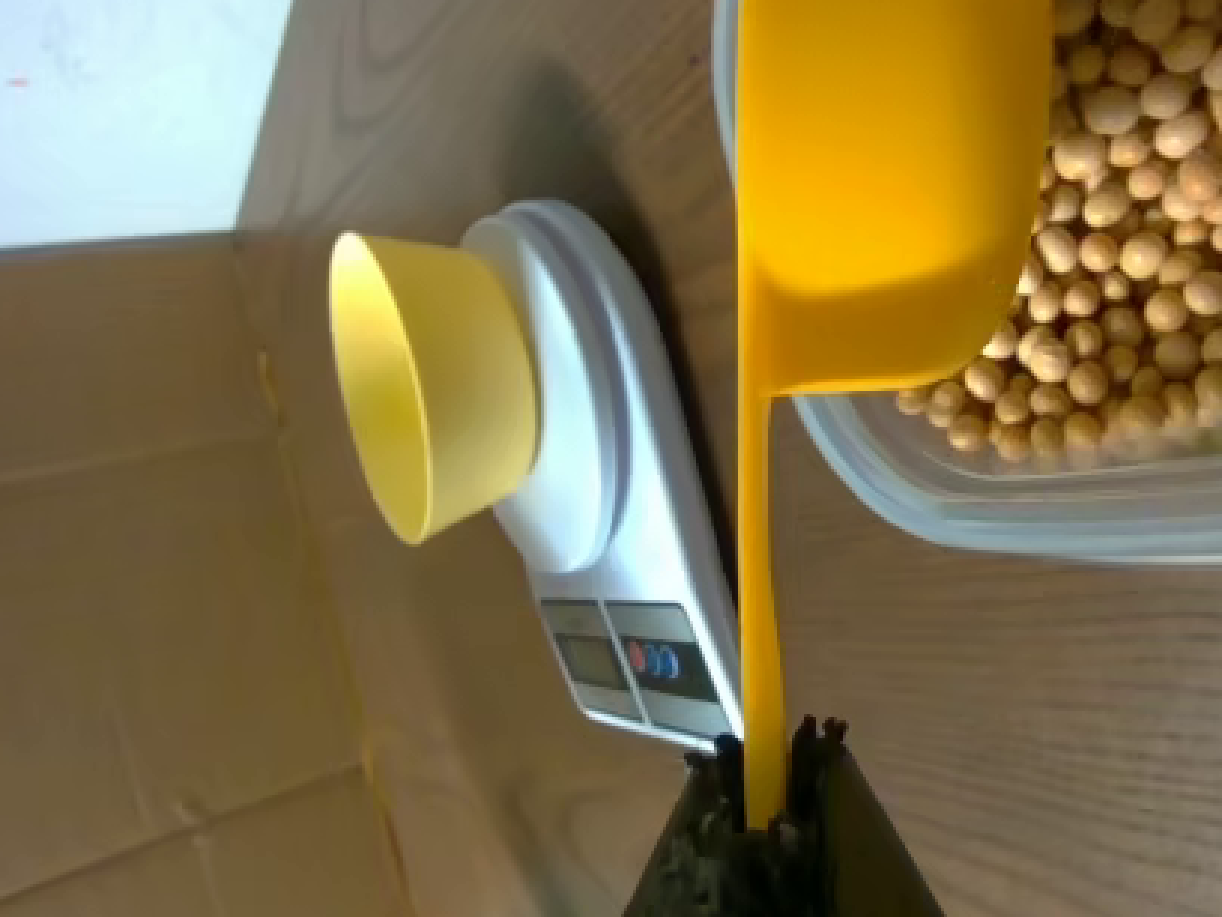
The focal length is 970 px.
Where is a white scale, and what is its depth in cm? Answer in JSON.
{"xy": [608, 515], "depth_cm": 34.6}
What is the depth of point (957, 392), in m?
0.162
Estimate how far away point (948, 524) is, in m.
0.146
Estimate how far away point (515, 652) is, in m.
0.572
